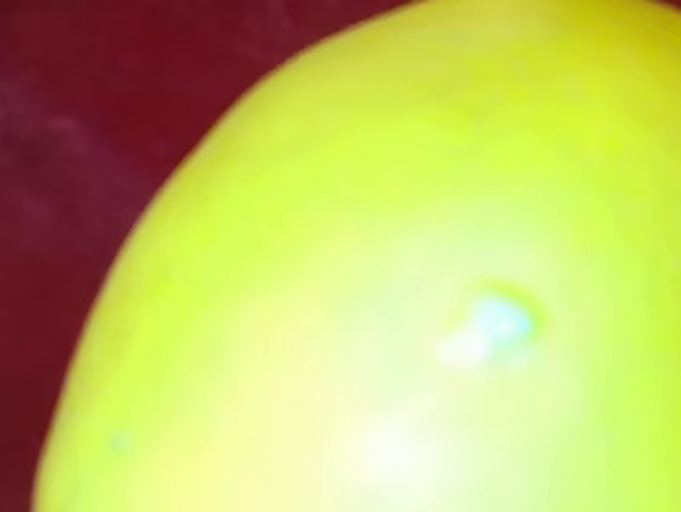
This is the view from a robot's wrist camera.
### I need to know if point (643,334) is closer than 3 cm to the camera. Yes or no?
no

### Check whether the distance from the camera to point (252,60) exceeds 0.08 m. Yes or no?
yes

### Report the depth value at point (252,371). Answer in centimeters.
around 7.7 cm

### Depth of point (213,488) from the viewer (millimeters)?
around 76 mm

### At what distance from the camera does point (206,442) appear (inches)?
around 3.0 in

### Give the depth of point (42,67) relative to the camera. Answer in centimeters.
around 15.7 cm

